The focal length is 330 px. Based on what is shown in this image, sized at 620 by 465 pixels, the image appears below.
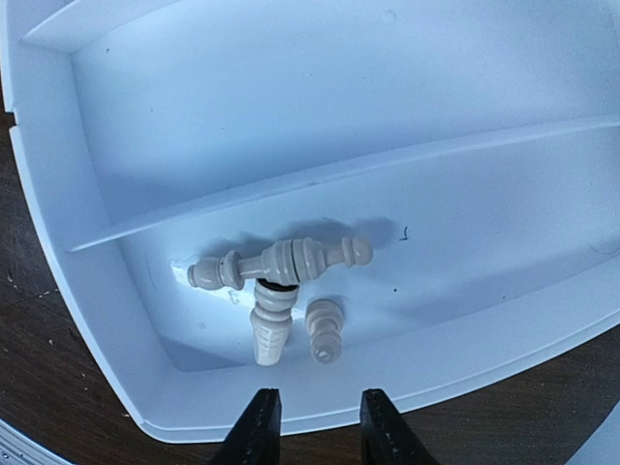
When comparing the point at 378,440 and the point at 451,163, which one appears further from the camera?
the point at 451,163

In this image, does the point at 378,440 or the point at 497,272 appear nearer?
the point at 378,440

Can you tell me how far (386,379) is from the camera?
0.379ft

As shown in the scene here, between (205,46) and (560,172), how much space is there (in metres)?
0.16

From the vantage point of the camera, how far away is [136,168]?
115mm

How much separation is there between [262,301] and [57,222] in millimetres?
80

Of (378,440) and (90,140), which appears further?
(90,140)

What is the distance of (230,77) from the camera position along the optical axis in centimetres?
10.7

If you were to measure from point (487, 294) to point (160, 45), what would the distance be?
0.17 m

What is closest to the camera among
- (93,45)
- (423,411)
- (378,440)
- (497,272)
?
(378,440)

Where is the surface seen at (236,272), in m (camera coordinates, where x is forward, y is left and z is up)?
(0.116, 0.028, -0.016)

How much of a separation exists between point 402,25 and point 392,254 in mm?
89

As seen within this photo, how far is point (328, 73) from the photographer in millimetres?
108

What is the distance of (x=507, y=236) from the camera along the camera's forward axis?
0.416 ft

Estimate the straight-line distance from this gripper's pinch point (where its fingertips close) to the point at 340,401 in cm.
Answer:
2.1

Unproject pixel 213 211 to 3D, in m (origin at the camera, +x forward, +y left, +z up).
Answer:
(0.120, 0.038, 0.007)

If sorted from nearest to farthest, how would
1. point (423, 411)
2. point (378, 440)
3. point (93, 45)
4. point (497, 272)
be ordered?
point (378, 440) → point (93, 45) → point (497, 272) → point (423, 411)

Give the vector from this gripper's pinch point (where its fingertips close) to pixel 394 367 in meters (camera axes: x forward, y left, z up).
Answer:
(0.028, -0.030, 0.000)

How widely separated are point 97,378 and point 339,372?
14.3cm

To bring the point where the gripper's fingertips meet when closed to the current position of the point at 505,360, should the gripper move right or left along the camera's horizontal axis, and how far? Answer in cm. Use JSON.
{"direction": "right", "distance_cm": 7.1}

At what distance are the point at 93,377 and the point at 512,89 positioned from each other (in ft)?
0.85

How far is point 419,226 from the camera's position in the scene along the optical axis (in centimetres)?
12.4

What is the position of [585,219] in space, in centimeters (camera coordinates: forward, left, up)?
(12.6, -13.6, 0.5)

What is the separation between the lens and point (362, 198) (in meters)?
0.12

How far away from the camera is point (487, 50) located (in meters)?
0.10

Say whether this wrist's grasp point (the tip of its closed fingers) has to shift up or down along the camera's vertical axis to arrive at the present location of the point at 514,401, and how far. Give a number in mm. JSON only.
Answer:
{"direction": "down", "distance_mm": 55}

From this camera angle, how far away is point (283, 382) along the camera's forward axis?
0.13 m
